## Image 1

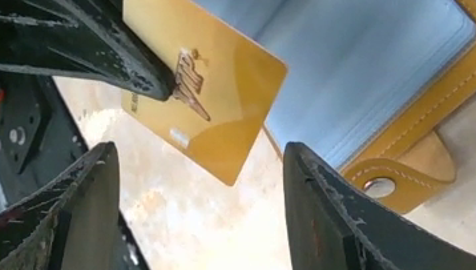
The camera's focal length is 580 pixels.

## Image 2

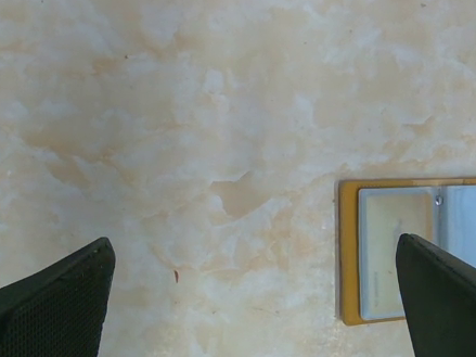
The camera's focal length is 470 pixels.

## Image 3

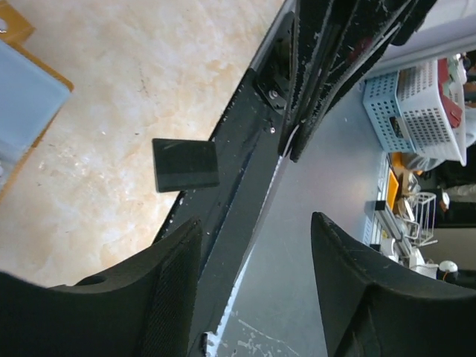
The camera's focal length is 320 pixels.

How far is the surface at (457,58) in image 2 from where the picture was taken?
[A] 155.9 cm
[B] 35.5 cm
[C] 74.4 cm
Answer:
B
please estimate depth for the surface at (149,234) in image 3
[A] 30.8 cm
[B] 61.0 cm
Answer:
A
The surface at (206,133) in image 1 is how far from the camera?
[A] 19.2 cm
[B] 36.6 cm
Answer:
A
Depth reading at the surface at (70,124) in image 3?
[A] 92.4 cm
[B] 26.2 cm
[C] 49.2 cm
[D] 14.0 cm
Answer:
B
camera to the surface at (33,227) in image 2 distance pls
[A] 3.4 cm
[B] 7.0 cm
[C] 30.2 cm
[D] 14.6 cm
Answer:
C
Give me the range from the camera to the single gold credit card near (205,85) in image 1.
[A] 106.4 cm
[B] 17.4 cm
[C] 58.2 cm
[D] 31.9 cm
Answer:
B
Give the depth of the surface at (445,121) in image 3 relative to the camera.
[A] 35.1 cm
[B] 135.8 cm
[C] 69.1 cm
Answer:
C
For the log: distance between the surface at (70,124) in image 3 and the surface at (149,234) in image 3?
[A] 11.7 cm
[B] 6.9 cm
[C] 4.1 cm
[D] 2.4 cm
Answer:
A
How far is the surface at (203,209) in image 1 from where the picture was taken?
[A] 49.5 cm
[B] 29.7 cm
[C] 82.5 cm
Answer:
B
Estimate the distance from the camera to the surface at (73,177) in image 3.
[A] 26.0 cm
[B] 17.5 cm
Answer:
A
